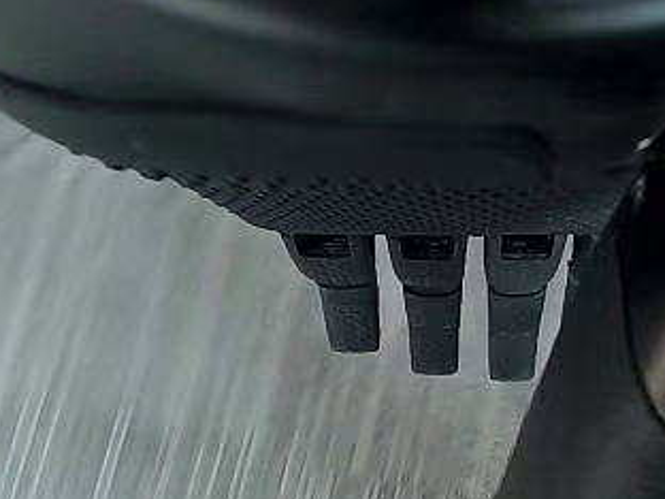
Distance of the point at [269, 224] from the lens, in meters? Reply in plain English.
Looking through the camera, the point at [269, 224] is about 0.105 m away.
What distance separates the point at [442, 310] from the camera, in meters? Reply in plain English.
The point at [442, 310] has a depth from the camera of 0.164 m.
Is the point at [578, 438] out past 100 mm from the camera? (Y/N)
N
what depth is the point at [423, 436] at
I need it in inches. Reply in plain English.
The point at [423, 436] is at a depth of 22.6 in.
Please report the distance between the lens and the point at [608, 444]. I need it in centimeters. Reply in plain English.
The camera sees the point at [608, 444] at a depth of 5.7 cm.
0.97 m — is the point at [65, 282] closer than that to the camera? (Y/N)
Y
